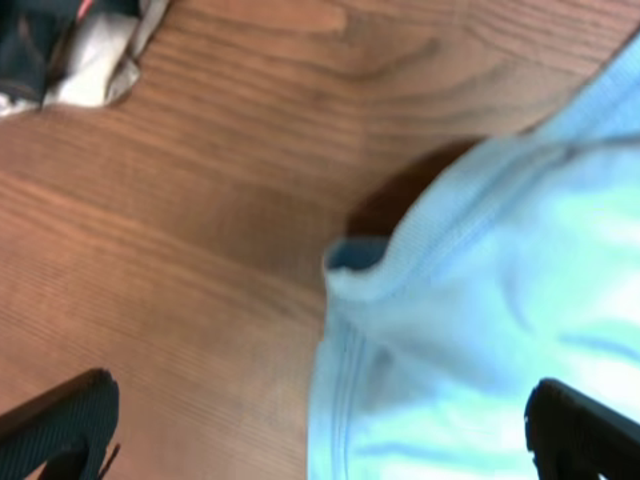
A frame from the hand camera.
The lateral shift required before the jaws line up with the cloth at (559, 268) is 4 inches to the right.
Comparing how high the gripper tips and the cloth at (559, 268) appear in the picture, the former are lower.
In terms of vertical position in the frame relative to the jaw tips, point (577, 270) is further up.
